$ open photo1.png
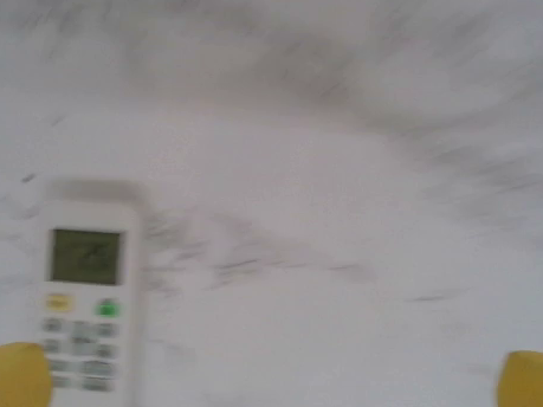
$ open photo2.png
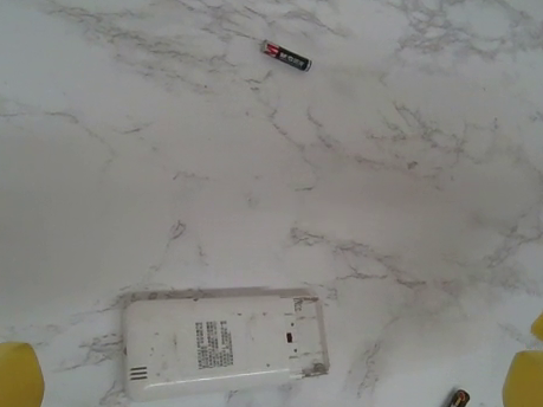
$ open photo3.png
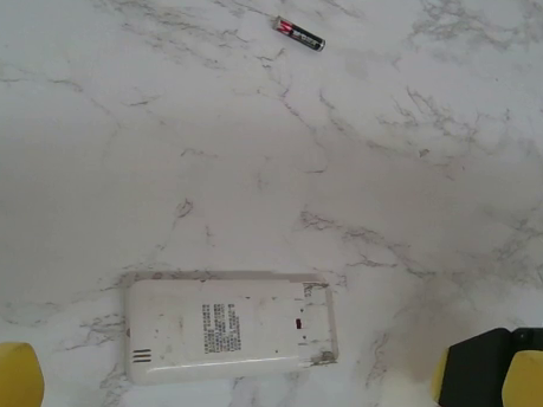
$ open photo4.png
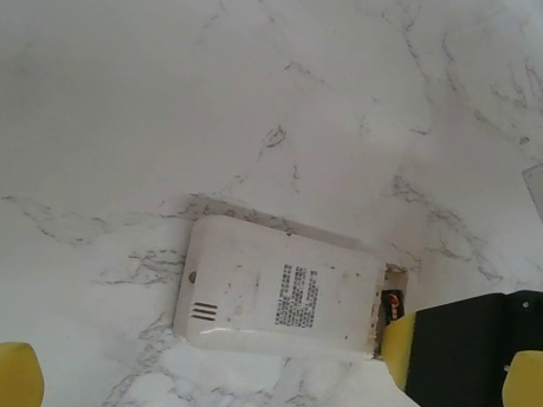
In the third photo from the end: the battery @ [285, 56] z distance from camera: 14.8 inches
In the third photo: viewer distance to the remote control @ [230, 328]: 9.7 inches
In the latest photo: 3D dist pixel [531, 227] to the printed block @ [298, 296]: 9.3 inches
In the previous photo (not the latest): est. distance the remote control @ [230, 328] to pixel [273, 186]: 4.2 inches
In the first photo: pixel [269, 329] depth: 9.3 inches
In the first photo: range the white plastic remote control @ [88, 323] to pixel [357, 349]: 5.4 inches
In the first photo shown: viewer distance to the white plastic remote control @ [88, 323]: 8.9 inches
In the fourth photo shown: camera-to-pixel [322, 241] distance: 8.3 inches
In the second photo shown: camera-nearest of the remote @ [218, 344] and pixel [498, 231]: the remote @ [218, 344]
